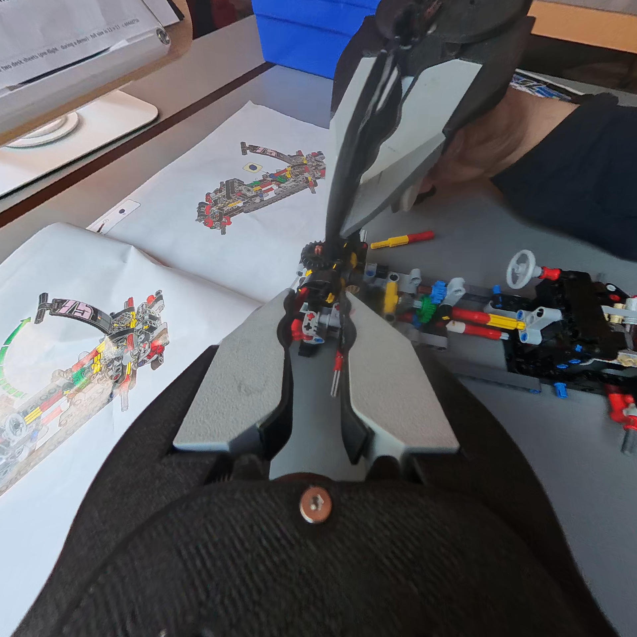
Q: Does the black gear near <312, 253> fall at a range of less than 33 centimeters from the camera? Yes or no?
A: Yes
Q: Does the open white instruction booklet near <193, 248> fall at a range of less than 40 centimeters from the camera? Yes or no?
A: Yes
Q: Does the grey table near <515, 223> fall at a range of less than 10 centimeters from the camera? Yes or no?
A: No
